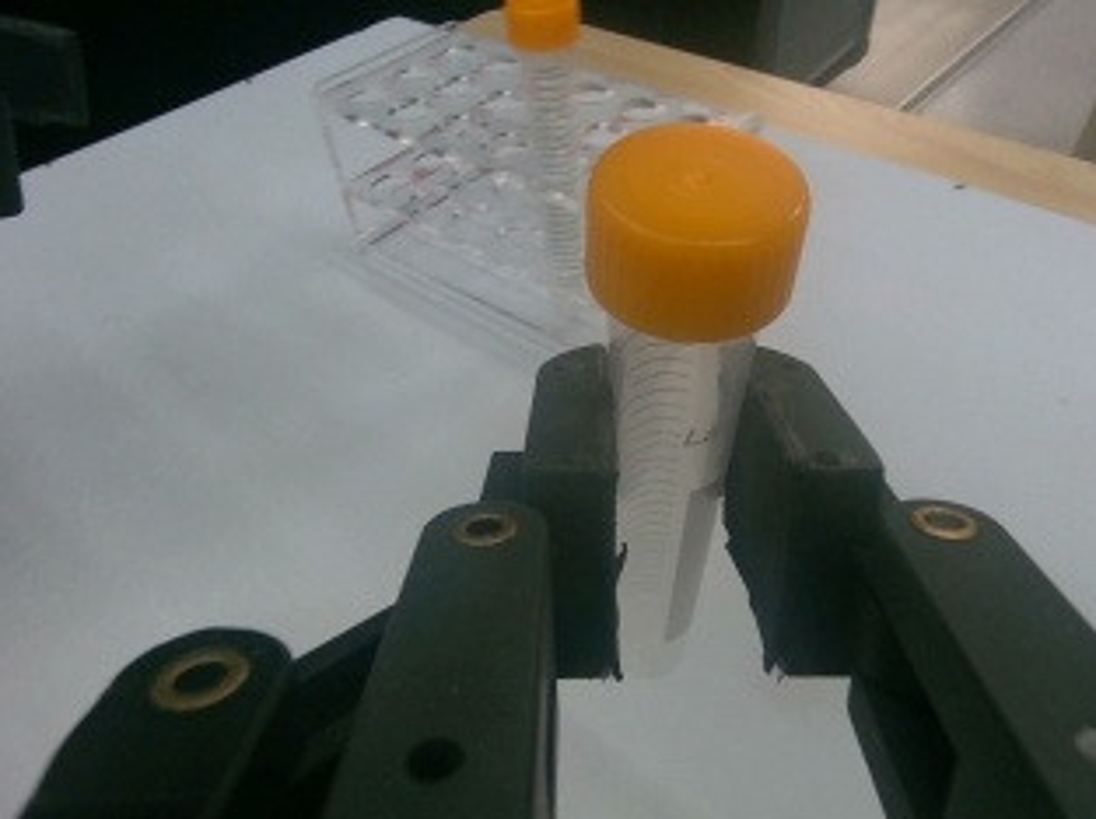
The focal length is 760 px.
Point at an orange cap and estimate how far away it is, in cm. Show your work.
Location: (695, 208)
Endpoints: (698, 127), (698, 341)
Size in the image = 341 - 127 = 214 px
Actual size ~ 1.9 cm
Distance = focal length * actual size / size in the image = 760 * 1.9 / 214 = 6.7 cm
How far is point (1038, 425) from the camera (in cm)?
26.3
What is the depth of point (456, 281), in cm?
31.5
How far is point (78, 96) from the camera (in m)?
0.203
